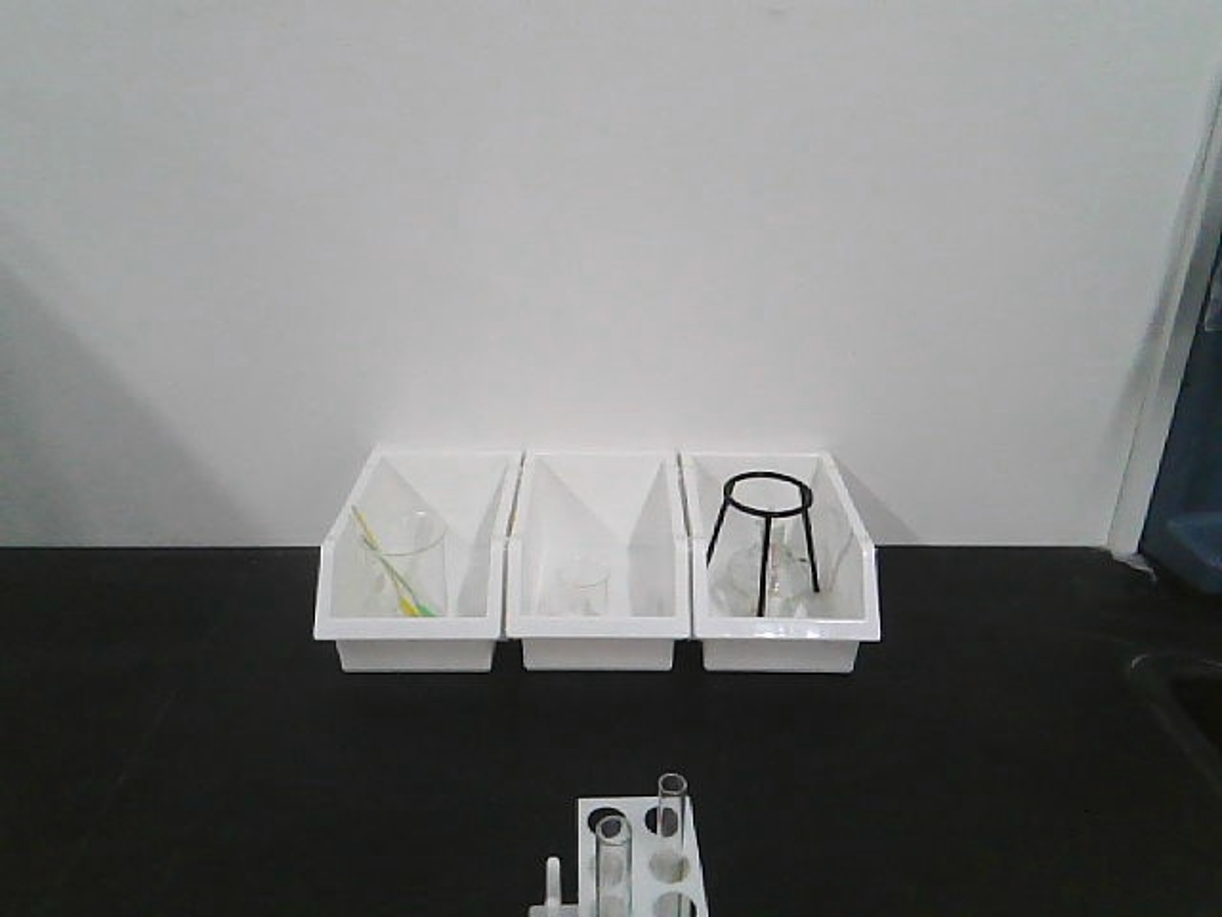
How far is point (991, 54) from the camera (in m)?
0.817
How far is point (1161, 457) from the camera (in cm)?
94.1
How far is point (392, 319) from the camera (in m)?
0.906
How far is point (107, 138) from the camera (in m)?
0.843
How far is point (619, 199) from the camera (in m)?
0.864
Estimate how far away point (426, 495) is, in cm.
97.3
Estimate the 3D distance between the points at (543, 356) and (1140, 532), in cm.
64.5
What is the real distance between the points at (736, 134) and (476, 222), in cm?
24.9
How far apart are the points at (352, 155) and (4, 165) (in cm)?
31.0
